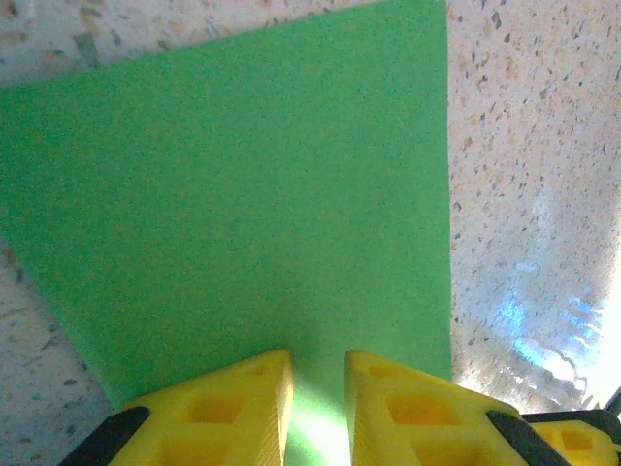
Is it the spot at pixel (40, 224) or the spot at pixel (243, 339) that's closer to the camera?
When the spot at pixel (40, 224) and the spot at pixel (243, 339) are compared by distance to the camera, the closer is the spot at pixel (40, 224).
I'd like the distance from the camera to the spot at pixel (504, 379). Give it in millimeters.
The depth of the spot at pixel (504, 379) is 186 millimetres.
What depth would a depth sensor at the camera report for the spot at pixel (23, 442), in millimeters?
The spot at pixel (23, 442) sits 63 millimetres from the camera.
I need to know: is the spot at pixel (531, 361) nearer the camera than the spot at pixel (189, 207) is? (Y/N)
N
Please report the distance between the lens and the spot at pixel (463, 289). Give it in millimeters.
In camera coordinates, the spot at pixel (463, 289) has a depth of 134 millimetres.
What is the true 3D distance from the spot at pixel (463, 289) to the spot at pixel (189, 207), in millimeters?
The Euclidean distance from the spot at pixel (463, 289) to the spot at pixel (189, 207) measures 105 millimetres.
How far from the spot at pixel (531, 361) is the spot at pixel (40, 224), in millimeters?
The vector from the spot at pixel (40, 224) to the spot at pixel (531, 361) has a length of 229 millimetres.
